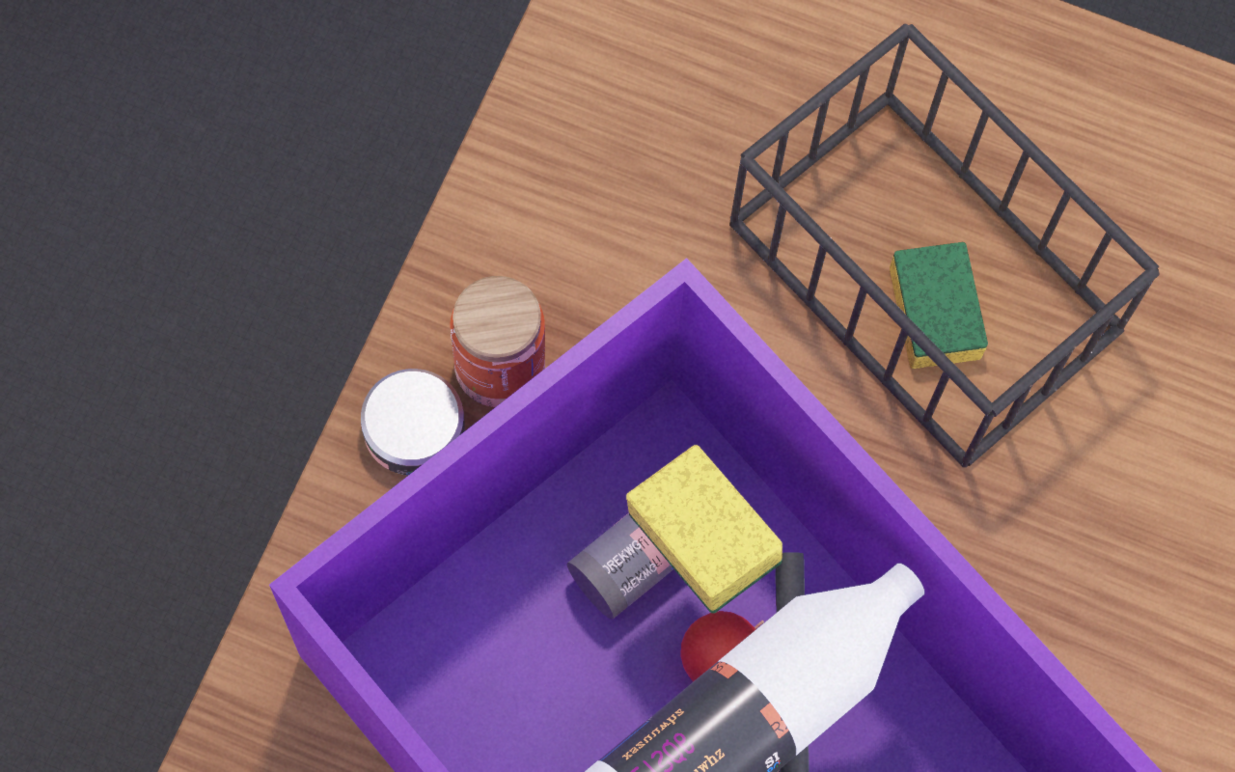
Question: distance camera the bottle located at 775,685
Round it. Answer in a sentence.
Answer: In camera coordinates, the bottle located at 775,685 has a depth of 1.7 m.

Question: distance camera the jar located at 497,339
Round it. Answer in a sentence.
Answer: In camera coordinates, the jar located at 497,339 has a depth of 1.9 m.

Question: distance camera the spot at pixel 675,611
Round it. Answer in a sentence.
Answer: In camera coordinates, the spot at pixel 675,611 has a depth of 1.9 m.

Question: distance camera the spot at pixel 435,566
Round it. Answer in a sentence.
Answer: In camera coordinates, the spot at pixel 435,566 has a depth of 1.9 m.

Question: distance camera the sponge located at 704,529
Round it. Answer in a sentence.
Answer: In camera coordinates, the sponge located at 704,529 has a depth of 1.8 m.

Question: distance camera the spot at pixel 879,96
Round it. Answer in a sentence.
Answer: In camera coordinates, the spot at pixel 879,96 has a depth of 2.1 m.

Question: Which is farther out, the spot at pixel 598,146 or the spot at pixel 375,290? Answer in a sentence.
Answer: For the spot at pixel 598,146 versus the spot at pixel 375,290, the deeper object is the spot at pixel 375,290.

